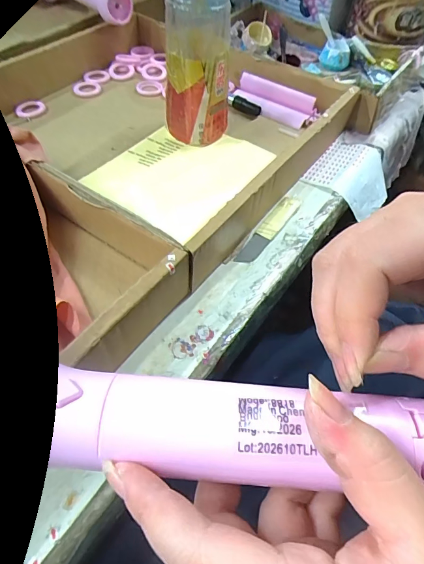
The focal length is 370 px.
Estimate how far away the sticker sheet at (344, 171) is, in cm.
45.3
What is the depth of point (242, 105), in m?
0.489
